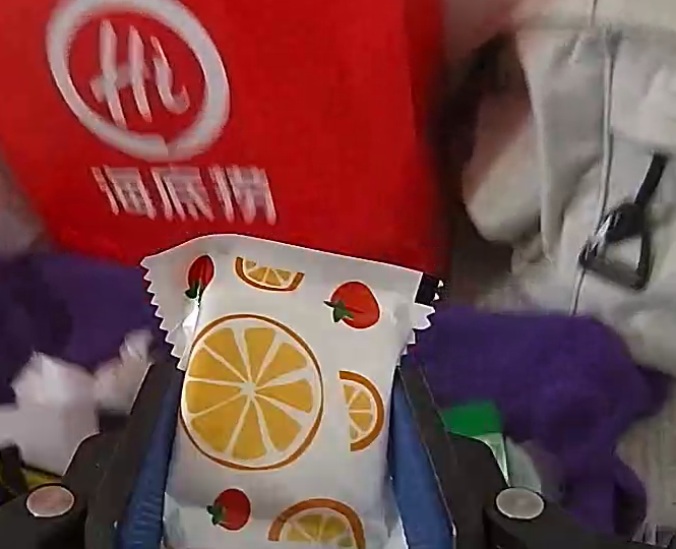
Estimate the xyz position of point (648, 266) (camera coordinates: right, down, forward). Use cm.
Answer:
(13.2, -0.1, 24.3)

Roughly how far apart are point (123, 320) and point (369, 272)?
243mm

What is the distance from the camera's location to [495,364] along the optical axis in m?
0.275

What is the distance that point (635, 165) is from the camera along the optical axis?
23.2 centimetres

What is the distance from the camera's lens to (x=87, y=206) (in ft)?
1.033

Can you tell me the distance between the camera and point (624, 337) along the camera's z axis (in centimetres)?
26.5

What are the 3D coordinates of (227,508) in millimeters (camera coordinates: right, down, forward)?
(-19, 42, 104)

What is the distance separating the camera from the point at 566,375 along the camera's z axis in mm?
257

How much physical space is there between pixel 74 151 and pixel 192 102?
8.0 centimetres

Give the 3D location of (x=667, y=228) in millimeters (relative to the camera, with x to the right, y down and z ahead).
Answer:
(137, -17, 235)

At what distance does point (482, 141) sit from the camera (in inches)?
11.48

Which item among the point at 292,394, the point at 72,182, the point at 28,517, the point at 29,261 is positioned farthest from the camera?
the point at 29,261

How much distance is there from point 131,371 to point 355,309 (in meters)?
0.218

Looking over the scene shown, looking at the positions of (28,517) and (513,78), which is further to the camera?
(513,78)

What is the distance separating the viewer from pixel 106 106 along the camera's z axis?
257 millimetres

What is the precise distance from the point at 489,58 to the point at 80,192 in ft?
0.722

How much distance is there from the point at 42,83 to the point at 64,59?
23 mm

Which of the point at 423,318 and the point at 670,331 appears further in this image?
the point at 670,331

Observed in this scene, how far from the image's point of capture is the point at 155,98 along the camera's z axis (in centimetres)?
24.8

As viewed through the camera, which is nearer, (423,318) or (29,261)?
(423,318)

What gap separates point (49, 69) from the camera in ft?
0.813

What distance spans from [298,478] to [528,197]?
0.203 meters

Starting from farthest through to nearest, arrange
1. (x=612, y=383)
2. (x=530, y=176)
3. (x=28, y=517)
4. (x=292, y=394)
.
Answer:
1. (x=530, y=176)
2. (x=612, y=383)
3. (x=292, y=394)
4. (x=28, y=517)
